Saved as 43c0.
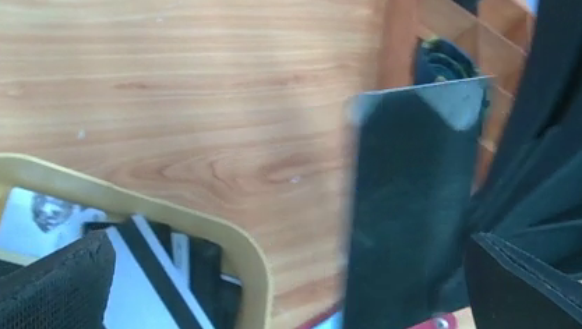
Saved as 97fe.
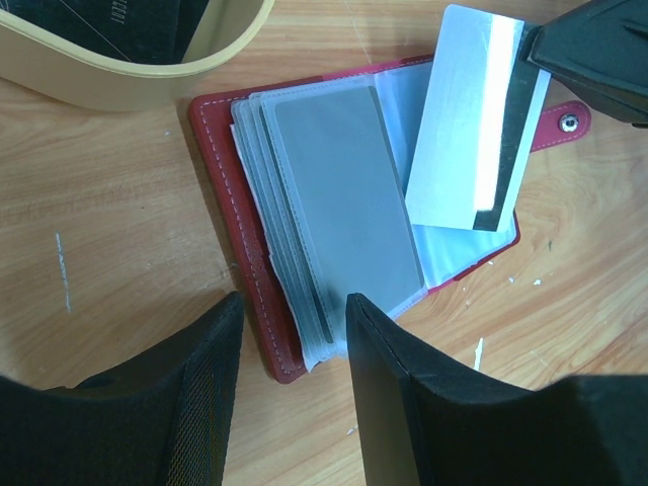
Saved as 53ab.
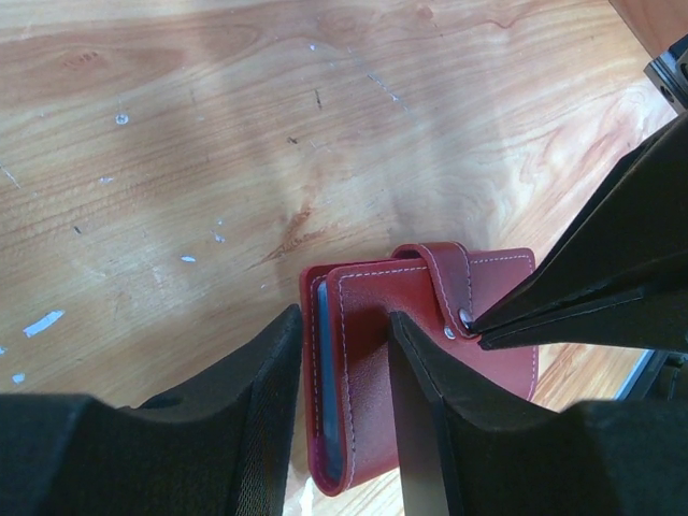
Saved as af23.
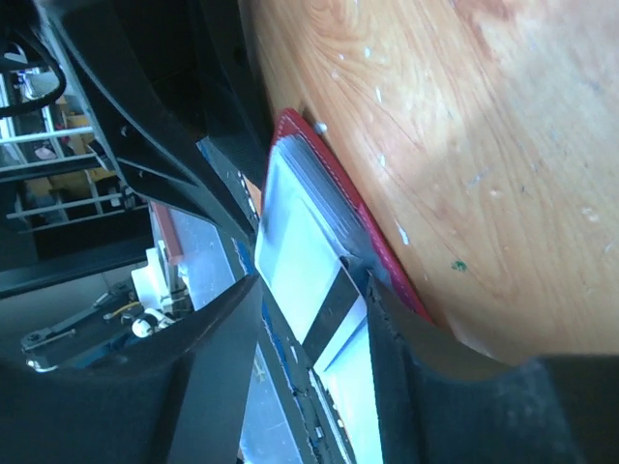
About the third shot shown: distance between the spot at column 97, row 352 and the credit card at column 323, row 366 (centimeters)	6
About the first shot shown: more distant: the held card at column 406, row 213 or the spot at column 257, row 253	spot at column 257, row 253
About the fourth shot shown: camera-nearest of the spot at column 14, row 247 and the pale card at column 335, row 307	pale card at column 335, row 307
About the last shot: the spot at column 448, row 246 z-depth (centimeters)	12
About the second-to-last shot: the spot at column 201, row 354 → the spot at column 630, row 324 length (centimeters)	11
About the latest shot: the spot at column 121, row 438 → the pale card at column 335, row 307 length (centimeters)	12
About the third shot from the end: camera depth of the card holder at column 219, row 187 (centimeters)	14
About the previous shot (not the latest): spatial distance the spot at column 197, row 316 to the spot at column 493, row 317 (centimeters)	9
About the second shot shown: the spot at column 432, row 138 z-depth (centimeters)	18
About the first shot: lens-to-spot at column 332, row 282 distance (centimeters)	45
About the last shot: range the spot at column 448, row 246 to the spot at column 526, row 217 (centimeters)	3
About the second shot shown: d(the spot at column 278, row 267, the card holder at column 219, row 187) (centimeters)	3
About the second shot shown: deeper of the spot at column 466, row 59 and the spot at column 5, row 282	spot at column 466, row 59
